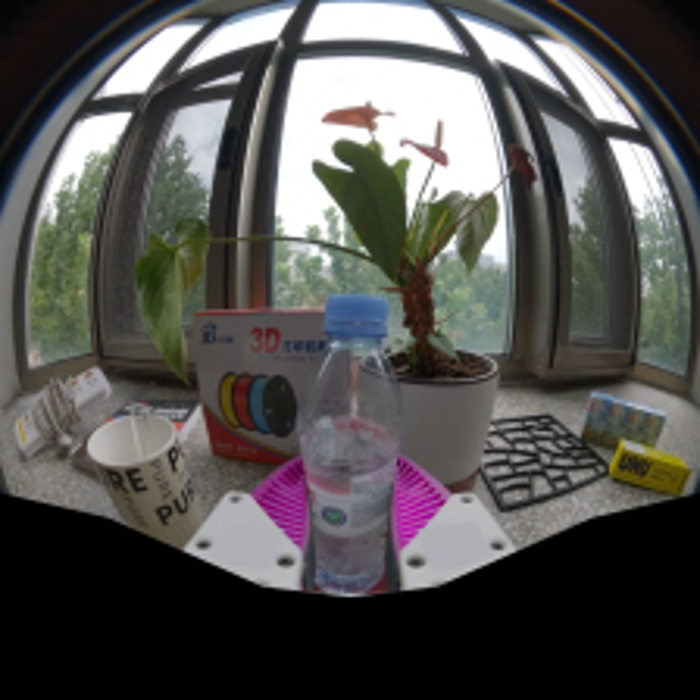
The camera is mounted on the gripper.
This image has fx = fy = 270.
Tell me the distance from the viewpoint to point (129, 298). ~612mm
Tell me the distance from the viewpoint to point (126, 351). ~571mm
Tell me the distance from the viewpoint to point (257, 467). ~337mm
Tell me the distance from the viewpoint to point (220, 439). ~342mm
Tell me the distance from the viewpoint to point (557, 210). ~468mm
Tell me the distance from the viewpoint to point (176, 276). ~285mm
